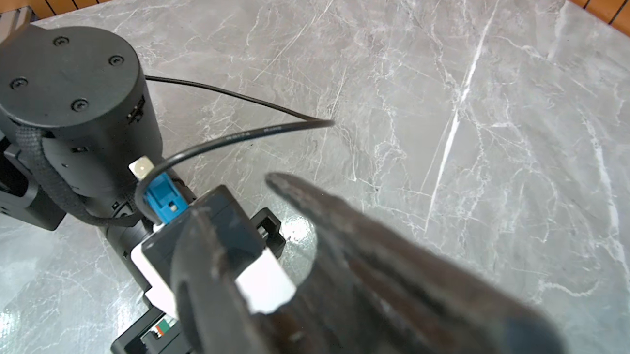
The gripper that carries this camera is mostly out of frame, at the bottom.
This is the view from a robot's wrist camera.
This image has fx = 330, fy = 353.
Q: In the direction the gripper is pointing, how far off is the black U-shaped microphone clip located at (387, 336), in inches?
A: 1.5 in
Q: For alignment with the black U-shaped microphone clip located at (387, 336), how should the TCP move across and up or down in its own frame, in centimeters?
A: Right: 4.4 cm; down: 4.4 cm
